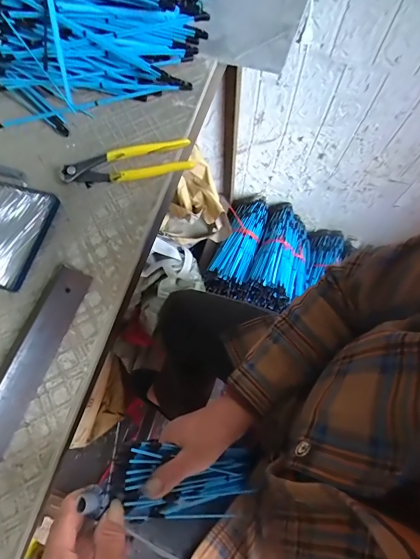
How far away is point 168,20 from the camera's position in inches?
17.12

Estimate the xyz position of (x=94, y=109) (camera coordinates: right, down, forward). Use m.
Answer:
(-0.160, -0.236, 0.476)

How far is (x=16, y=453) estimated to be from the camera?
1.123ft

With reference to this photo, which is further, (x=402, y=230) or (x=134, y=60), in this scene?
(x=402, y=230)

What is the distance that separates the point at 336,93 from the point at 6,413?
2.475ft

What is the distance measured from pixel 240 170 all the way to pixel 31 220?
72.1 cm

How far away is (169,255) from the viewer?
38.64 inches

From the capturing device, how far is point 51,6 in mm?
404

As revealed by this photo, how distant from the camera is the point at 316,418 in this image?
0.27 meters

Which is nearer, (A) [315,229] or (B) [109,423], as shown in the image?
(B) [109,423]

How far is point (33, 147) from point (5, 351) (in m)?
0.27

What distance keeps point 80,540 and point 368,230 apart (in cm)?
106.3

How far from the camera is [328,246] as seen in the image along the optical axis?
1.11 metres

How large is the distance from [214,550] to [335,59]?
0.81m

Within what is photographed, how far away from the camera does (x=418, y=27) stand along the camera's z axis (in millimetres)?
521

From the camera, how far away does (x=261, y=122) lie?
834mm

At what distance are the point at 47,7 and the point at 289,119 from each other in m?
0.54

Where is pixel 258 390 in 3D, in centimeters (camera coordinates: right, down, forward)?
(5.1, 11.7, 36.0)

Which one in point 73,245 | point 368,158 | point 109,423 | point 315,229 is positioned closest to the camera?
point 73,245

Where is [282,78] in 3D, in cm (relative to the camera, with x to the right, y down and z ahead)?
(14.5, -40.7, 69.4)

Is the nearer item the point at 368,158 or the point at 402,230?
the point at 368,158

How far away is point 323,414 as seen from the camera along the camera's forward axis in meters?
0.27

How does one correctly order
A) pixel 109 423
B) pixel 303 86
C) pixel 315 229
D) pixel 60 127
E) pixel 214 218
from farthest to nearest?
pixel 315 229
pixel 109 423
pixel 214 218
pixel 303 86
pixel 60 127
